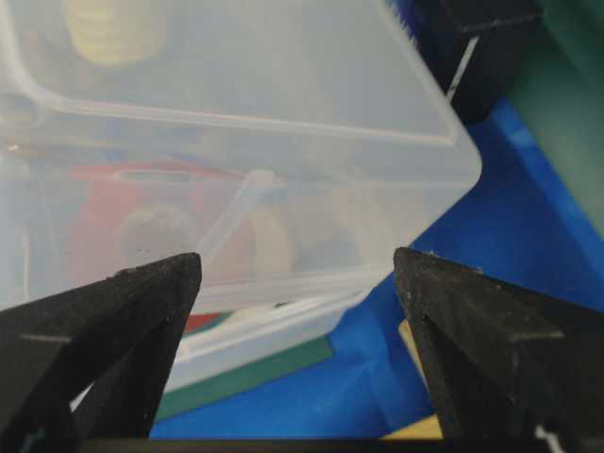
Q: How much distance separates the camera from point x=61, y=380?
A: 86 millimeters
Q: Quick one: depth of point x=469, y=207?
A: 394 millimeters
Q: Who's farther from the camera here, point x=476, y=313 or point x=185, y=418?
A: Point x=185, y=418
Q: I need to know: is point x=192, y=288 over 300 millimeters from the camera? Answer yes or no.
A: No
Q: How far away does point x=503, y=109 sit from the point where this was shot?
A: 438 millimeters
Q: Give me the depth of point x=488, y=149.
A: 420 millimeters
